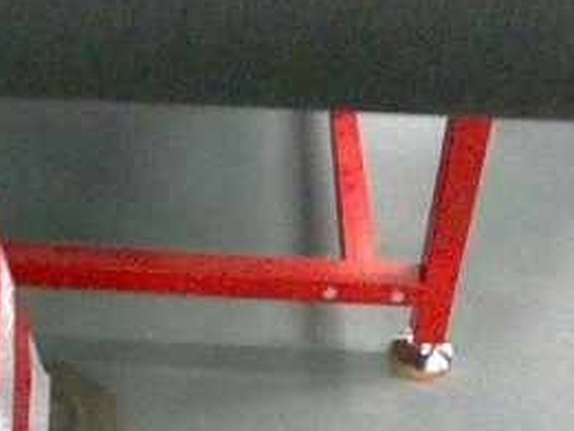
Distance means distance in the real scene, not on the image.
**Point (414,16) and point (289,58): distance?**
30mm

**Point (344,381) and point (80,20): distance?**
1034mm

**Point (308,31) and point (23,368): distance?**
764mm

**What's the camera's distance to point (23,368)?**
885mm

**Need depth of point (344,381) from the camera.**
1190mm

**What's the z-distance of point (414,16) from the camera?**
202mm

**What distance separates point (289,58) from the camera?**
201mm

